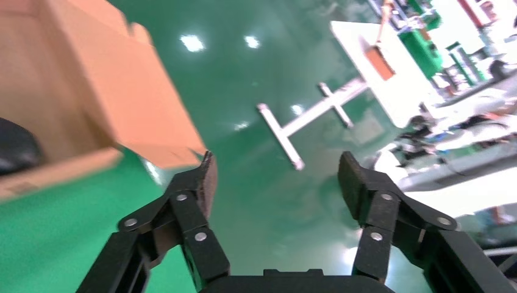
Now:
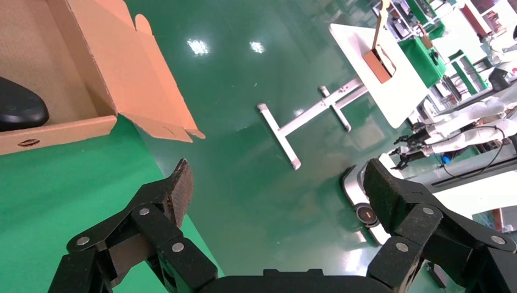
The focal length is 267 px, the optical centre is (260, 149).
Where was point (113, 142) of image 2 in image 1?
[114, 175]
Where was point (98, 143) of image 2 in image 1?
[99, 176]
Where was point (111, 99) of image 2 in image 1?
[113, 129]
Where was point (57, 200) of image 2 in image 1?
[58, 249]
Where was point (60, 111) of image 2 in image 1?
[54, 144]
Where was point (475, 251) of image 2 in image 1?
on the gripper
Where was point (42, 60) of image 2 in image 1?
[31, 86]
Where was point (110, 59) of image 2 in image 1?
[108, 81]
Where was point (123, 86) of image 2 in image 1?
[124, 111]
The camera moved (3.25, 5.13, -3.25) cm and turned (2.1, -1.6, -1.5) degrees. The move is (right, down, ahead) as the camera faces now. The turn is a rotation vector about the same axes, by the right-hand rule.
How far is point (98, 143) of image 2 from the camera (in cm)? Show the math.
Match in image 1: (99, 176)
Lens distortion: small
Corrected for the turn = (99, 176) rotated by (-2.1, 1.6, 1.5) degrees = (108, 181)
Shift in y = 181 - 143 = 38 px
Pixels from centre = 181 - 149 = 32 px
Depth = (focal length * move down - pixels from centre * move ahead) / shift = (267 * 5.13 - 32 * (-3.25)) / 38 = (1369.71 - (-104)) / 38 = 1473.71 / 38 = 38.8 cm
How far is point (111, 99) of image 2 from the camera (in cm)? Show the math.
Match in image 1: (113, 129)
Lens distortion: small
Corrected for the turn = (113, 129) rotated by (-2.1, 1.6, 1.5) degrees = (123, 135)
Shift in y = 135 - 99 = 36 px
Pixels from centre = 135 - 149 = -14 px
Depth = (focal length * move down - pixels from centre * move ahead) / shift = (267 * 5.13 - (-14) * (-3.25)) / 36 = (1369.71 - 45.5) / 36 = 1324.21 / 36 = 36.8 cm
